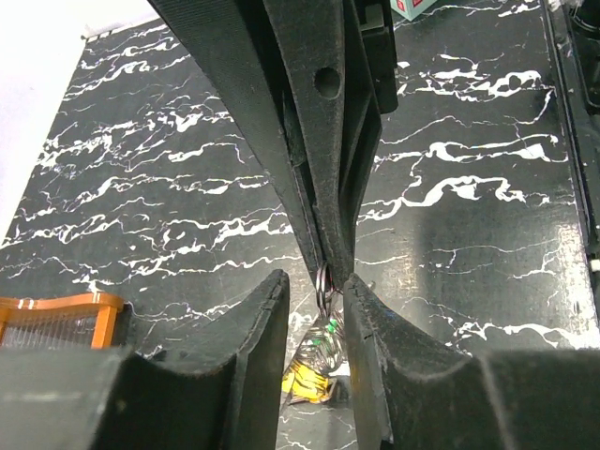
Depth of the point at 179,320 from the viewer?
40.7 centimeters
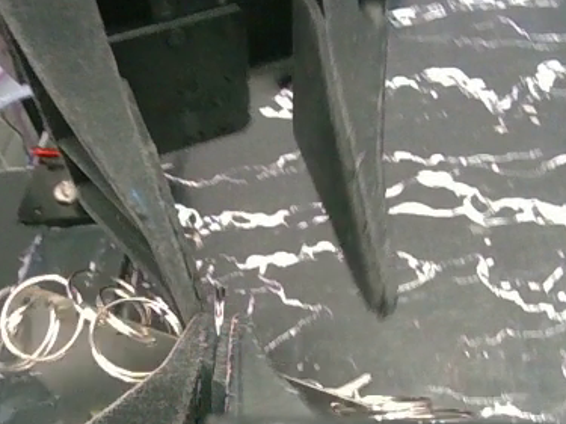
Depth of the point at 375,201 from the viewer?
16.6 centimeters
